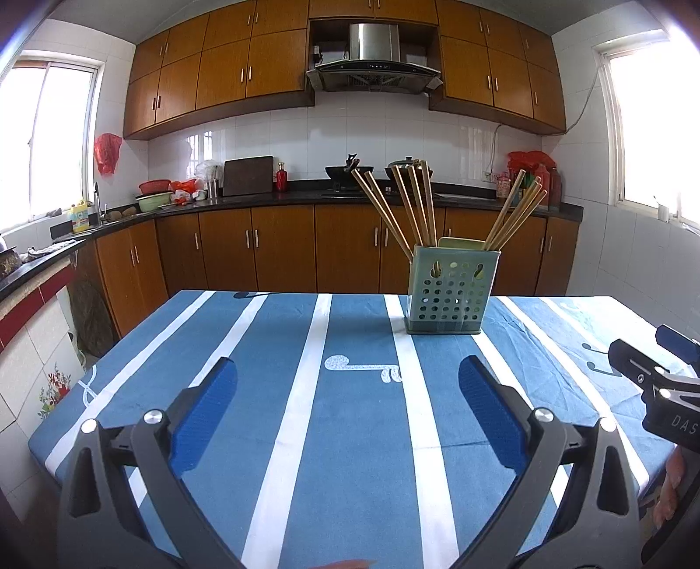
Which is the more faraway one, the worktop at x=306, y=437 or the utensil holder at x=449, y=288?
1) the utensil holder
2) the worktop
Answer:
1)
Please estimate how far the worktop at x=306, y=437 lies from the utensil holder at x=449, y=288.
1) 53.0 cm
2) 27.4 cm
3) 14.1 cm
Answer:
2)
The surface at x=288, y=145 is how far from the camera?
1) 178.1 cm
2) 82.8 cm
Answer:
1)
